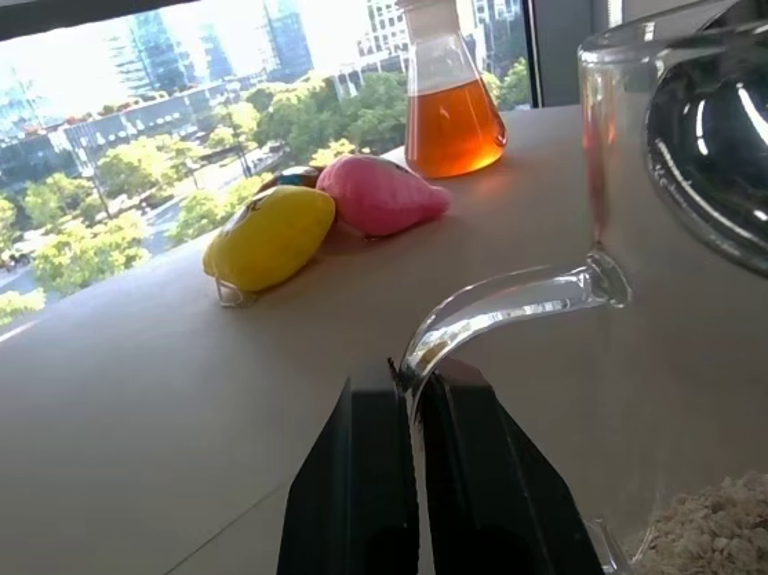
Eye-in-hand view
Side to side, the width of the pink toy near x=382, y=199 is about 2 inches.
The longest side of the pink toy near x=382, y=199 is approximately 3 inches.
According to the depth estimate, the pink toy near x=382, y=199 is 15 inches from the camera.
